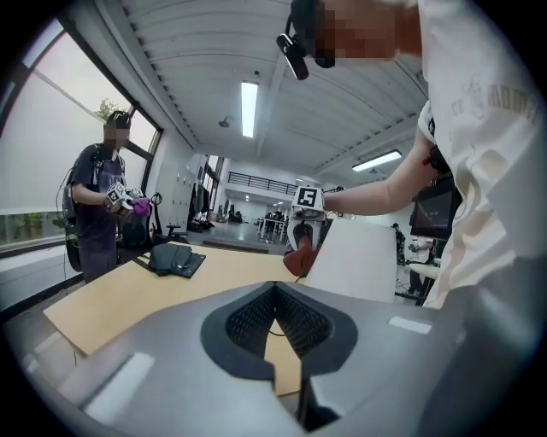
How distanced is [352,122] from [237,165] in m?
4.364

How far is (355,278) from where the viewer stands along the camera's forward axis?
0.656ft

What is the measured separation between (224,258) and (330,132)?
2688 millimetres

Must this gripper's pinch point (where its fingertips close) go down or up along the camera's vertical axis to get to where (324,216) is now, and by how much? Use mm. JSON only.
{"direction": "up", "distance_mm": 58}

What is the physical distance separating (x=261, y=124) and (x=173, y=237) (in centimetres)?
237.3

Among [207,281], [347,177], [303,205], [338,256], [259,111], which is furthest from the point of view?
[347,177]

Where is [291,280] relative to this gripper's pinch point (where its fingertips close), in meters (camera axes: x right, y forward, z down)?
(0.102, 0.594, 0.311)

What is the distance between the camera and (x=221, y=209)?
4.994 metres

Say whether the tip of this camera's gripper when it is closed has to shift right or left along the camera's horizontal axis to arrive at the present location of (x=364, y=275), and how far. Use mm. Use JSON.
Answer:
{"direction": "right", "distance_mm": 157}

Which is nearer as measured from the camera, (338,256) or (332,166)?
(338,256)

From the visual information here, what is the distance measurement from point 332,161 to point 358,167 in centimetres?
75.1

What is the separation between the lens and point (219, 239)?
131.90 inches

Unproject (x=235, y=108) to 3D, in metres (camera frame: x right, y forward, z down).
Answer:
(-0.663, 1.831, -1.942)

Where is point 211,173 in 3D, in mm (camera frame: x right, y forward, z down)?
(-2357, 4542, -1713)

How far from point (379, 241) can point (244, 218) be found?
517.2 cm

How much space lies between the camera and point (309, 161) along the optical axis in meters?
3.459

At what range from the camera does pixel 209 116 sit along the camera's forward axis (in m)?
2.040

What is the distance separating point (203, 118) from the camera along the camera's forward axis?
208.6cm

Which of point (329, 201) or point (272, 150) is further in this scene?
point (272, 150)

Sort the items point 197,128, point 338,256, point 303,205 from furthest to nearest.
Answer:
point 197,128, point 303,205, point 338,256

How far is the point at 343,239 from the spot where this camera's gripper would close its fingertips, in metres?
0.190

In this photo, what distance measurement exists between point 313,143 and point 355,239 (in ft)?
9.822

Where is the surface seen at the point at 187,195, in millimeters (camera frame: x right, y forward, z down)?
(-1984, 2663, -540)

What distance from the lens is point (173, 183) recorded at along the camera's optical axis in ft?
6.722

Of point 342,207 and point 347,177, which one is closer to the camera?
point 342,207

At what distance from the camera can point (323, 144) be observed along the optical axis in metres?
2.517

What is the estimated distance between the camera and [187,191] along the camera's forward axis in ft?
8.663
